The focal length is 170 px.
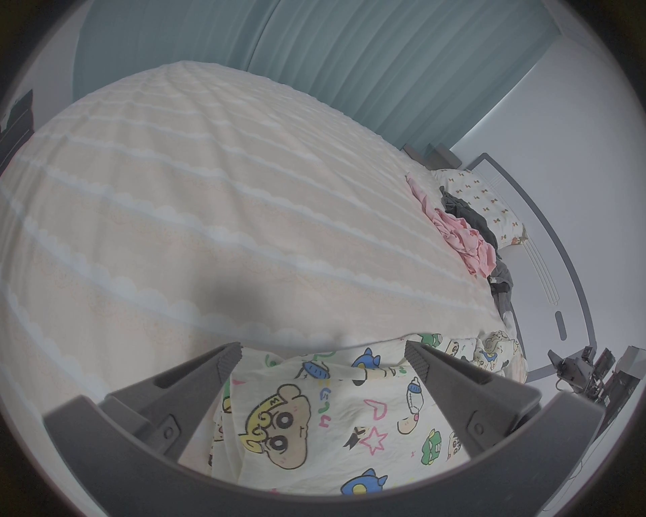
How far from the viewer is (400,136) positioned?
1199 millimetres

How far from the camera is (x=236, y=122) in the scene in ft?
0.86

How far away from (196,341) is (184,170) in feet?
0.62

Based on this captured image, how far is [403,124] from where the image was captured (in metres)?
1.06

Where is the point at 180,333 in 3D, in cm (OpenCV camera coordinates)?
(-10.1, 5.3, 9.7)

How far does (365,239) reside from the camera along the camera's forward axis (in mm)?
256

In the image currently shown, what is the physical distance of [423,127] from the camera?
3.668 ft

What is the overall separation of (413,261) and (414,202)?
11.44 inches

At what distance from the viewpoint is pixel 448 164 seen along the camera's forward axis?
1.10 metres

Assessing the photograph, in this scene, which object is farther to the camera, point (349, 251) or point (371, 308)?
point (349, 251)

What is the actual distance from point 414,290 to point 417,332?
68 millimetres

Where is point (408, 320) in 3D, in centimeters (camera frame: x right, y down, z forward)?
(11.6, 8.3, 21.4)

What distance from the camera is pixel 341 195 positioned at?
0.945 feet

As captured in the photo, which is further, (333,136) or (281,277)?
(333,136)

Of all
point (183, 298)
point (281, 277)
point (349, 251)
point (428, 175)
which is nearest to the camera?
point (183, 298)

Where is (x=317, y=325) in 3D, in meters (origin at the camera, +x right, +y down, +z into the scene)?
(-0.004, 0.061, 0.153)

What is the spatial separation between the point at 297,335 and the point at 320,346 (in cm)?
2.3

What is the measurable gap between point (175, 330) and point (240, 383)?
0.202ft

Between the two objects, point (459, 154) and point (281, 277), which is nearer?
point (281, 277)

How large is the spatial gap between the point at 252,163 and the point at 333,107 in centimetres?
116.3

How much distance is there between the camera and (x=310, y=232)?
20.8 cm

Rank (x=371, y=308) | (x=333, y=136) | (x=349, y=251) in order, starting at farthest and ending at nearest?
(x=333, y=136) → (x=349, y=251) → (x=371, y=308)

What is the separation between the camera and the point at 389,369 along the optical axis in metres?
0.14
